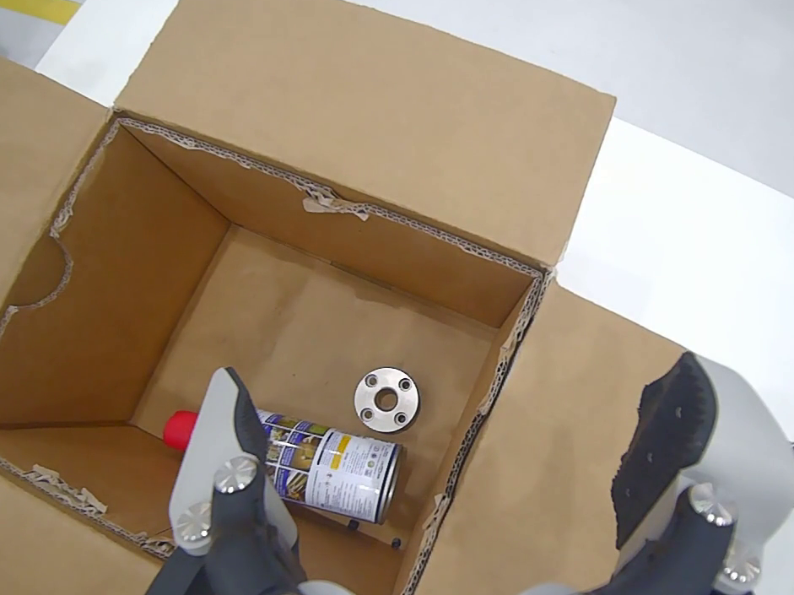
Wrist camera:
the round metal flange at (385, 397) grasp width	5.7 centimetres
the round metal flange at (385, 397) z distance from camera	36.4 centimetres
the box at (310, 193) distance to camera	24.9 centimetres
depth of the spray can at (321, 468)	30.4 centimetres
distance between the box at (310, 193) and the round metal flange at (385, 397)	18.4 centimetres
